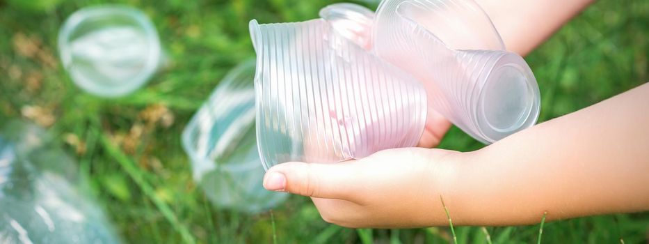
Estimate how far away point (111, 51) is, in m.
0.865
